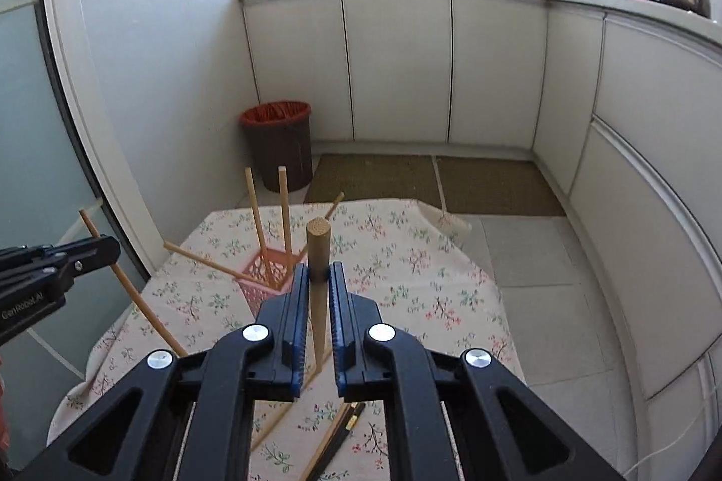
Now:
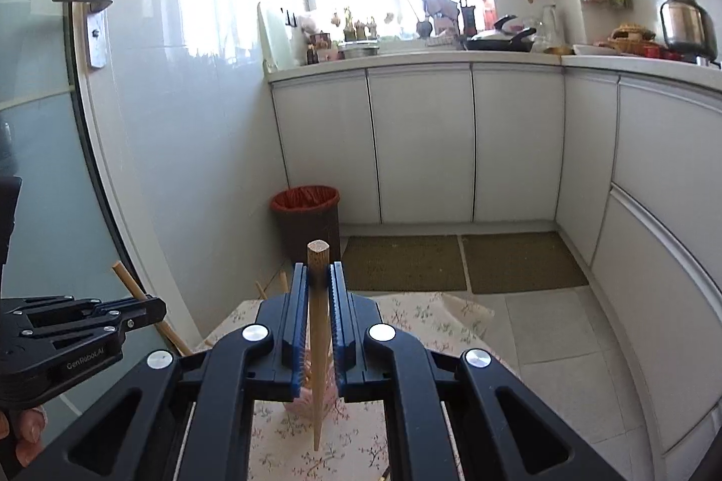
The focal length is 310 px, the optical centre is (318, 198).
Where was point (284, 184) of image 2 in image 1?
[254, 99]
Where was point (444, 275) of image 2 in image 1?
[418, 192]
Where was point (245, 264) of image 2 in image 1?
[214, 181]
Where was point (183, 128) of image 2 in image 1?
[149, 41]
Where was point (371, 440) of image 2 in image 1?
hidden
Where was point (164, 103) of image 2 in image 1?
[130, 17]
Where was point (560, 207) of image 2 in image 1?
[538, 137]
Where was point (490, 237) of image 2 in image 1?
[465, 160]
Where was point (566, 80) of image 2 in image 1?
[549, 13]
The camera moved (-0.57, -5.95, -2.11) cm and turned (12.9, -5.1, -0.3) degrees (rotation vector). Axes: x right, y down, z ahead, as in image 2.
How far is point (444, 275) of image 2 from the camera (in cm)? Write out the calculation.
Same point in image 1: (418, 192)
Lens distortion: too large to triangulate
Estimated depth ≈ 105.5 cm
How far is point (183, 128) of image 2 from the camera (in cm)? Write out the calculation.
Same point in image 1: (149, 41)
Lens distortion: too large to triangulate
Estimated depth ≈ 75.5 cm
